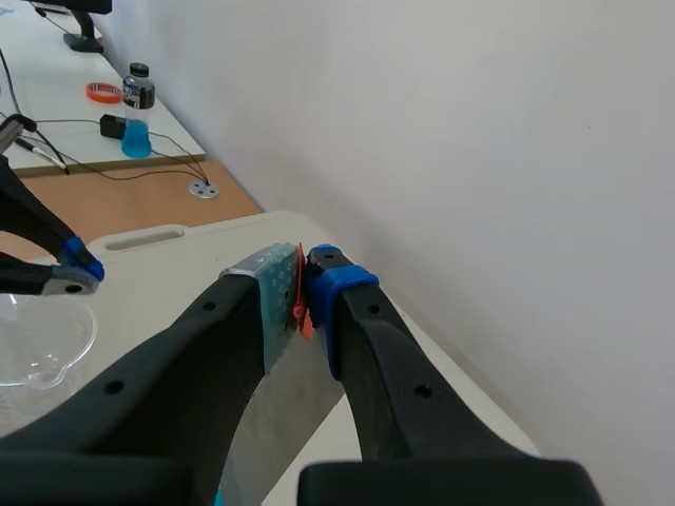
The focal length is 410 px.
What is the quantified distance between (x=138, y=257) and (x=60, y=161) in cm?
57.4

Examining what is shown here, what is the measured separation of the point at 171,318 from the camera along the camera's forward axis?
47.2cm

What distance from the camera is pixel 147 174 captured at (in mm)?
995

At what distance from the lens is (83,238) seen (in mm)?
783

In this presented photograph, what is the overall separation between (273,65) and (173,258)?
1.774ft

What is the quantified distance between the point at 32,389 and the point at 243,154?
834 mm

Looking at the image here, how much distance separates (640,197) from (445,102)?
0.294 meters

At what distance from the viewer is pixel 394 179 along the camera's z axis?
0.735 meters

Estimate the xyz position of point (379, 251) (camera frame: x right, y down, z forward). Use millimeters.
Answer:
(68, 3, 804)

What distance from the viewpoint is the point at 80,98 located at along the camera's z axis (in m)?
1.126

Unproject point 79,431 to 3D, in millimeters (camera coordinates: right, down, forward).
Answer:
(-35, 24, 54)

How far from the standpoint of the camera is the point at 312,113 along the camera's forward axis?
0.840 meters

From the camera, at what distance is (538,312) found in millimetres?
606

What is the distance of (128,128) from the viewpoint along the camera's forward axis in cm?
98.2

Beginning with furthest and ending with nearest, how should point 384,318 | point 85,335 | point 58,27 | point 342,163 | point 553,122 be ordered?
point 58,27, point 342,163, point 553,122, point 85,335, point 384,318

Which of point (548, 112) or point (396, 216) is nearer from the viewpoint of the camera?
point (548, 112)

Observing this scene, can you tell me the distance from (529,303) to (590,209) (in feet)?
0.533

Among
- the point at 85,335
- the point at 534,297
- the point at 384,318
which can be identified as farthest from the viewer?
the point at 534,297

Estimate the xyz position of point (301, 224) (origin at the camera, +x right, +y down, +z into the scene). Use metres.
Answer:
(-0.071, -0.043, 0.683)

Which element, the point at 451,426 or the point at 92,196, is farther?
the point at 92,196

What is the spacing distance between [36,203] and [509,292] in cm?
59.2

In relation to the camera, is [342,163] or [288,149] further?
[288,149]

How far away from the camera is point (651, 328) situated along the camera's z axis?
20.00 inches
